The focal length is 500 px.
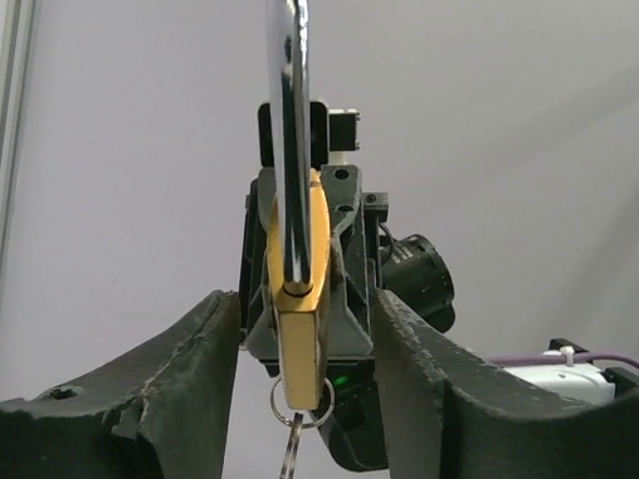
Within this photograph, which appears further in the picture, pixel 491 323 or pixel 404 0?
pixel 491 323

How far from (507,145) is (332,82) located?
260 mm

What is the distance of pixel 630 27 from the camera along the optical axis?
2.187ft

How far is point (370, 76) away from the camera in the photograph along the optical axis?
69.0 centimetres

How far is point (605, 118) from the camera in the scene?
684mm

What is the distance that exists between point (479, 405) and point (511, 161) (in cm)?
69.4

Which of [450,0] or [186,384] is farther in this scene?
[450,0]

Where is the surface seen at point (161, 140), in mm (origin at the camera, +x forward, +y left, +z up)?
(720, 233, 146)

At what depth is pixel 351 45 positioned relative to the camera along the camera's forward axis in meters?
0.686

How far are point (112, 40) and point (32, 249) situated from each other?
0.343 meters

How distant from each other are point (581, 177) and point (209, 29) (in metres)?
0.565

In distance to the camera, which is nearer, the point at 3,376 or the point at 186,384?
the point at 186,384

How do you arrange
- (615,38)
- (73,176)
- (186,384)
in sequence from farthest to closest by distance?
(73,176) → (615,38) → (186,384)

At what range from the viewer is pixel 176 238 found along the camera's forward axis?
2.430 feet

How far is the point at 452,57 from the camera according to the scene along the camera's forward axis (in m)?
0.682

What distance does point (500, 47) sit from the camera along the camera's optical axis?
0.677m

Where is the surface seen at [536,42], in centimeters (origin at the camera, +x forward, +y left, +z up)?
(67.4, -29.4, 26.8)

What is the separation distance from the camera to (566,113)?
686 mm

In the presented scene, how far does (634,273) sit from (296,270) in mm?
735

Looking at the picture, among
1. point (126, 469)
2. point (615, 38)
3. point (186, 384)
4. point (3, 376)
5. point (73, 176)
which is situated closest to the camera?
point (126, 469)

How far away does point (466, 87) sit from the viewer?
686 mm

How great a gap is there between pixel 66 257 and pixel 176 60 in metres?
0.346

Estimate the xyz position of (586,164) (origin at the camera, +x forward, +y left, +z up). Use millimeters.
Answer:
(694, -372, 105)
